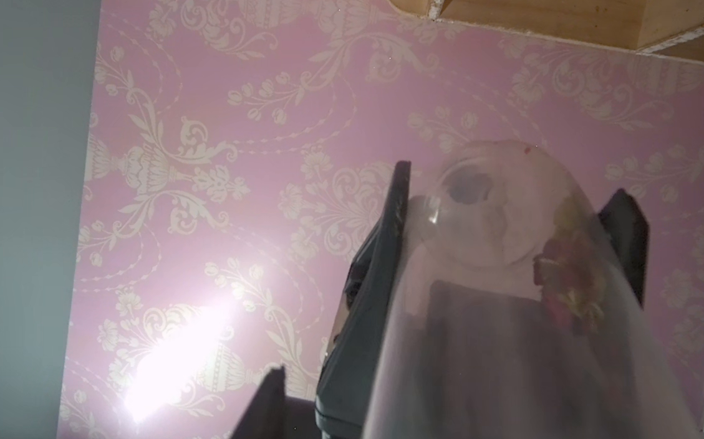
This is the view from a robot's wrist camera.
Determine whether pixel (80, 289) is positioned farther from the camera than pixel (142, 25). Answer yes or no. -> yes
Range to pixel (211, 83)? No need to be exact. -> 25 inches
Which is further into the scene, pixel (171, 274) or pixel (687, 228)? -> pixel (171, 274)
